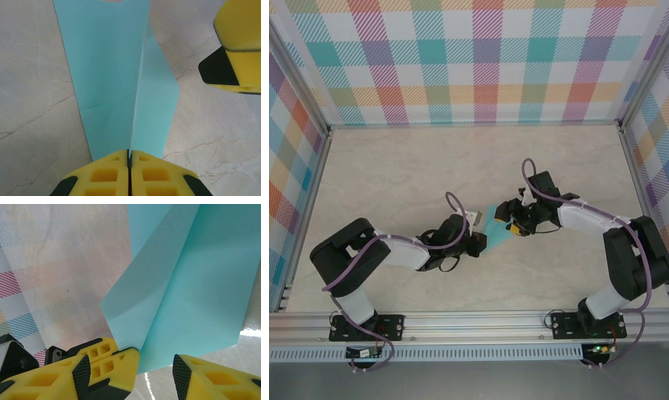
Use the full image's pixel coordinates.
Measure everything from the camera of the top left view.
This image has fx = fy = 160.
farther target (the paper @ (110, 70), point (241, 148)): Point (241, 148).
farther from camera (point (223, 179) vs point (145, 122)): Point (223, 179).
point (178, 133) depth value: 15 centimetres.
more remote of point (60, 51) and point (196, 167): Point (196, 167).
point (142, 162) camera distance: 7 centimetres.
point (241, 148) / the paper @ (110, 70) distance: 18 centimetres.
